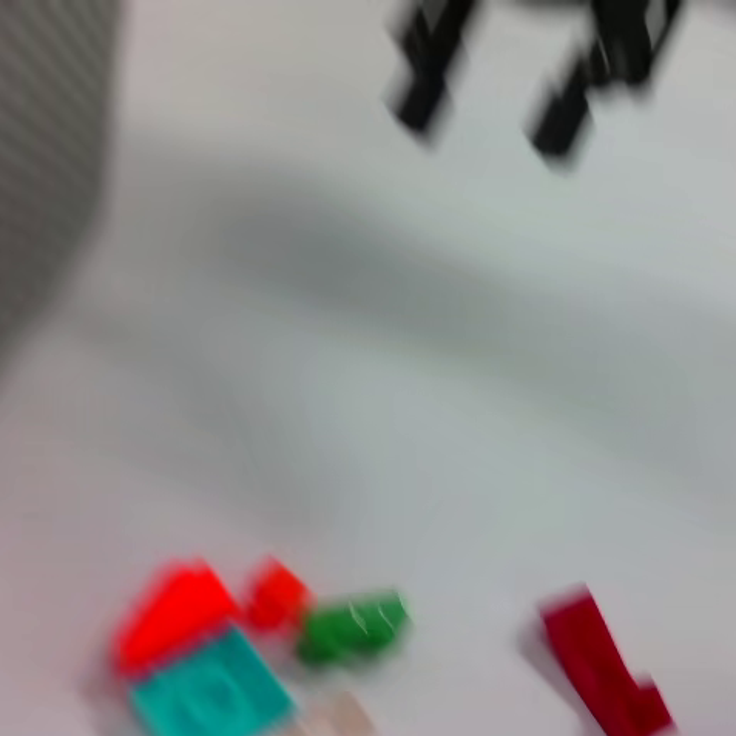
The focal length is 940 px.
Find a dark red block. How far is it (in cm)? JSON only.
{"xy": [604, 681], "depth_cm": 28.3}
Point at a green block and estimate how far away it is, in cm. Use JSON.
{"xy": [352, 625], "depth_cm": 26.7}
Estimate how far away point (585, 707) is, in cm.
28.0
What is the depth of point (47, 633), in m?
0.252
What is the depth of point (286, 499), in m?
0.300
